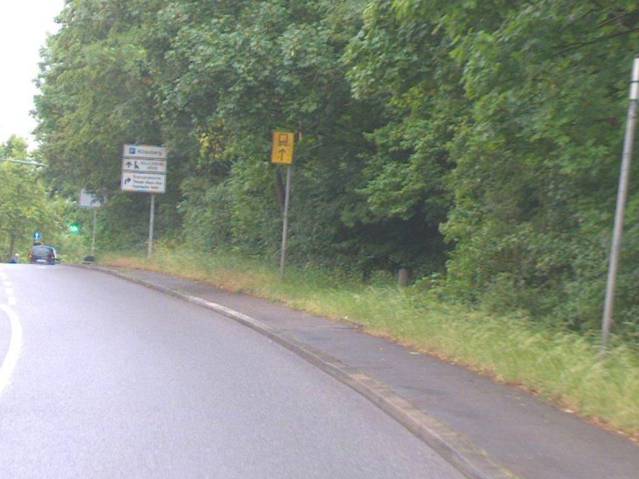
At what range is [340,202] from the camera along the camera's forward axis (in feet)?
171

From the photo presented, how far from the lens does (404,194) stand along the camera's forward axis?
152ft

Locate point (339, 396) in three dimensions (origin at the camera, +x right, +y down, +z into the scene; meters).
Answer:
(0.18, 1.36, 21.85)

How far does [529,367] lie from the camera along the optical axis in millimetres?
22768

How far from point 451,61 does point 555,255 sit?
2876mm

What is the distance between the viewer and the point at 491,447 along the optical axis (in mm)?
16178

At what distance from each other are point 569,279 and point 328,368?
231 inches

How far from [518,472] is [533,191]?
57.8 ft

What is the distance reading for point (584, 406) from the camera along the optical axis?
1969 centimetres

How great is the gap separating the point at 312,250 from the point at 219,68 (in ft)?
30.6

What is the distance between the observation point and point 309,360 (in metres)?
27.5

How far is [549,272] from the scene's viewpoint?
32572mm

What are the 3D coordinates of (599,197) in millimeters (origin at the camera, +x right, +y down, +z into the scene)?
(3285, -492, 29455)

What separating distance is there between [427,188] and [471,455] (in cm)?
2907

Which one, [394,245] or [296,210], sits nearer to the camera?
[394,245]

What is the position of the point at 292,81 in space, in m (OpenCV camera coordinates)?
(-0.52, -3.03, 48.49)

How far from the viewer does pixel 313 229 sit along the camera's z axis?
57.7m

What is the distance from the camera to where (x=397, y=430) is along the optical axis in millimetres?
18810

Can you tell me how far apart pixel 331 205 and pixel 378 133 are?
179 centimetres
